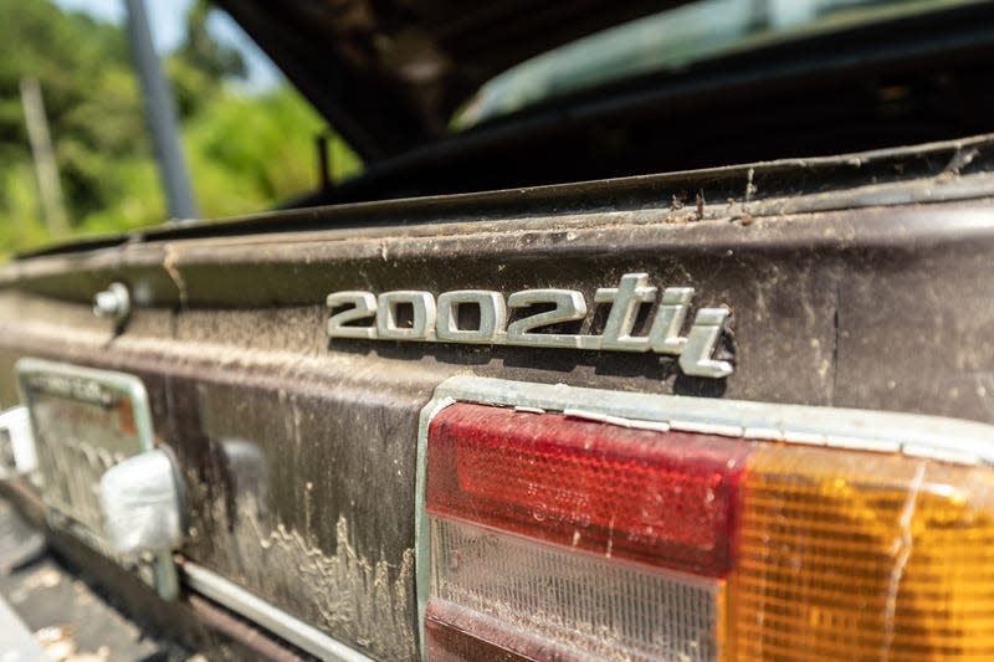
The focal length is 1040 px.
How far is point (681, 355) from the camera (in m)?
0.329
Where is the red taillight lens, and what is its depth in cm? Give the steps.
Position in the image: (588, 483)
Endpoints: (429, 453), (734, 513)
Apparent size = √((734 − 429)² + (513 − 453)²) = 311 px
Real size ≈ 9.9 cm
Depth = focal length × real size ÷ apparent size = 1040 × 9.9 ÷ 311 = 33.1 cm
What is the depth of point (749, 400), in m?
0.320
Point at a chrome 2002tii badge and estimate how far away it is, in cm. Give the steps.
Position in the image: (528, 329)
Endpoints: (331, 307), (722, 329)
Apparent size = √((722 − 331)² + (329 − 307)²) = 392 px
Real size ≈ 13.6 cm
Depth = focal length × real size ÷ apparent size = 1040 × 13.6 ÷ 392 = 36.1 cm
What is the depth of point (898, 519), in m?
0.287
